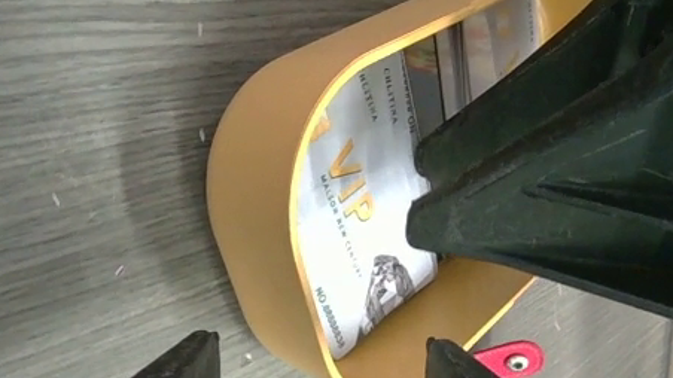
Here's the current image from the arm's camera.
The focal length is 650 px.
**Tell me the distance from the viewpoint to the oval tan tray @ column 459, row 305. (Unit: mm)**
The oval tan tray sits about 224 mm away.

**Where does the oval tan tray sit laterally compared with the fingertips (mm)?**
It's 47 mm to the right.

